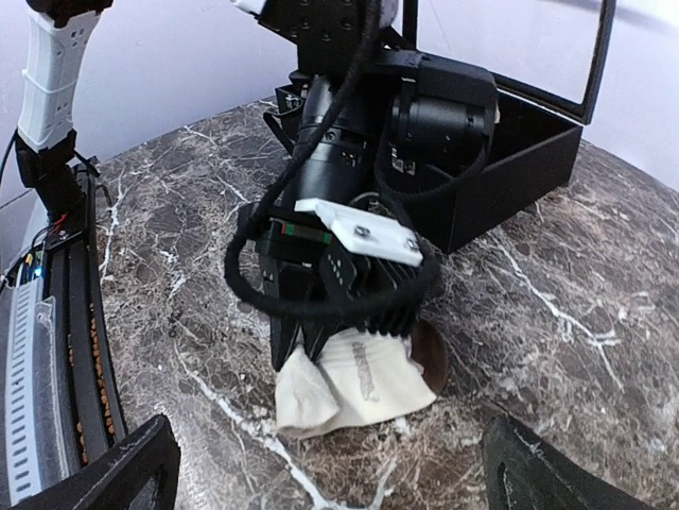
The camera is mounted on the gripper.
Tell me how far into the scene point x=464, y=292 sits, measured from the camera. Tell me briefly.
The estimated depth of point x=464, y=292 from the camera is 28.3 centimeters.

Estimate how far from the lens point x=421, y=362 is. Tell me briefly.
The z-distance from the camera to point x=421, y=362 is 24.1 centimeters.

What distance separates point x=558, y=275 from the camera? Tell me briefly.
The range from the camera to point x=558, y=275 is 28.4 centimeters.

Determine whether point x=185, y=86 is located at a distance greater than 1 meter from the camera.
No.

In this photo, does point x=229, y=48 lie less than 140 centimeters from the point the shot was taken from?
Yes.

